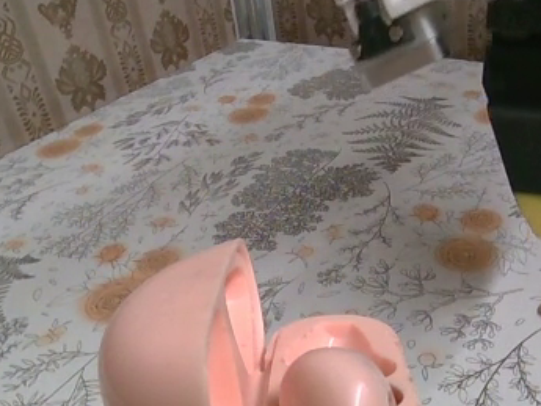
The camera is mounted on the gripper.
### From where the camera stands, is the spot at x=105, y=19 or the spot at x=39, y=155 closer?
The spot at x=39, y=155

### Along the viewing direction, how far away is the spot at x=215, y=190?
Approximately 49.4 cm

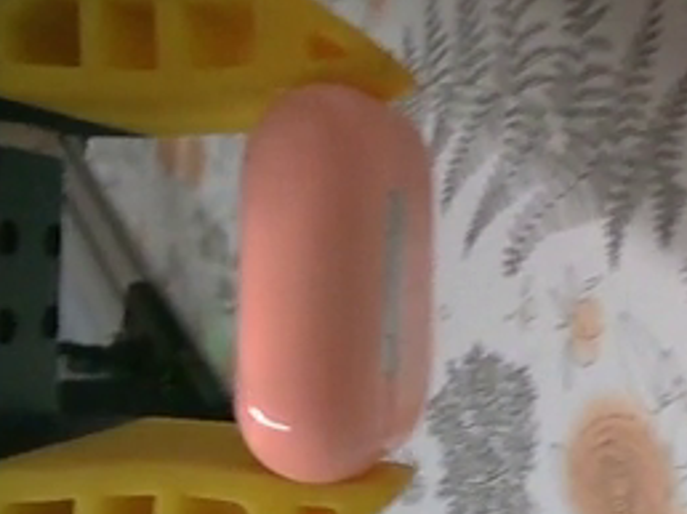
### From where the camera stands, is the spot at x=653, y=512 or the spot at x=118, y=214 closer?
The spot at x=653, y=512

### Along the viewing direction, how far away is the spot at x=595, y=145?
Approximately 26.3 cm

